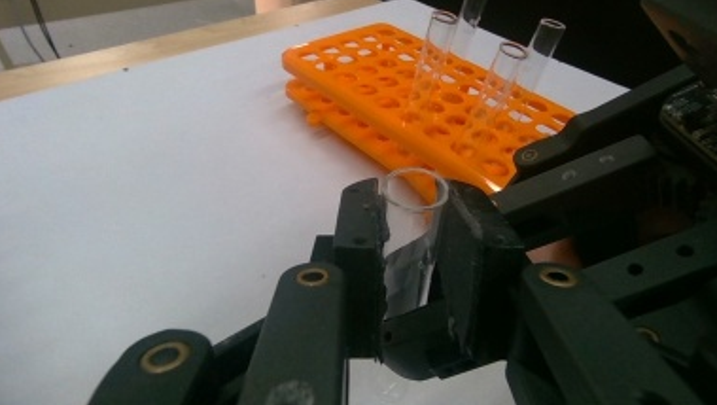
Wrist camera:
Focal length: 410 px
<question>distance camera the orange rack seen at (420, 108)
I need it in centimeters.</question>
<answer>27.9 centimetres</answer>
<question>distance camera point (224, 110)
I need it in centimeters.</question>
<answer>35.4 centimetres</answer>
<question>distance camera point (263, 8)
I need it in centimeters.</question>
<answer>205.0 centimetres</answer>
